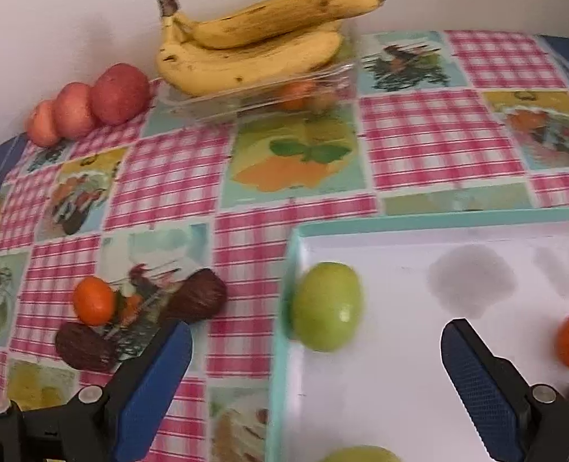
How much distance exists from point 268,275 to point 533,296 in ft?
0.586

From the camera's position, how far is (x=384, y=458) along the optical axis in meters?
0.134

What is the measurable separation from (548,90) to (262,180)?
0.310 meters

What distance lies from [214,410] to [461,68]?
38.3 cm

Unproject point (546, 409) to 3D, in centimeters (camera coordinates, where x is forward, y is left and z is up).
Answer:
(5.6, -6.0, -4.2)

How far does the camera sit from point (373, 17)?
34.7 cm

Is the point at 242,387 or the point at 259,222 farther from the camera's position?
the point at 259,222

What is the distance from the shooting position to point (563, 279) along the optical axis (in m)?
0.173

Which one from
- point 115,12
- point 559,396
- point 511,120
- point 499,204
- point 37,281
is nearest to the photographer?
point 559,396

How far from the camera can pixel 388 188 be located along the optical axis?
9.47 inches

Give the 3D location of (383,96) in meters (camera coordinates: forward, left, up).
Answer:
(0.303, -0.093, 0.128)

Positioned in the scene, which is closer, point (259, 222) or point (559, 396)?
point (559, 396)

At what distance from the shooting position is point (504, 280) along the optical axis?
187 mm

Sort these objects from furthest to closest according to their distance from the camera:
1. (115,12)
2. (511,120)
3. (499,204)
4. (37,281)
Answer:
1. (115,12)
2. (37,281)
3. (511,120)
4. (499,204)

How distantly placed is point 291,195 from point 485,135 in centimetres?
16.9

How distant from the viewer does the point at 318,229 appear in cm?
21.4

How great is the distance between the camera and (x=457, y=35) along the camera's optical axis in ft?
1.077

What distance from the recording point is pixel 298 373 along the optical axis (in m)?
0.194

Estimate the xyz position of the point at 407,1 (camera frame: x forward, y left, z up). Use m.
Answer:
(0.324, -0.139, 0.272)

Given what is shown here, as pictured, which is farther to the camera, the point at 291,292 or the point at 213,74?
the point at 213,74

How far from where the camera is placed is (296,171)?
271mm

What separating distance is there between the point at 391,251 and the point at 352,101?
0.536ft

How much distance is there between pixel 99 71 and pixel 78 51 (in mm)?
49
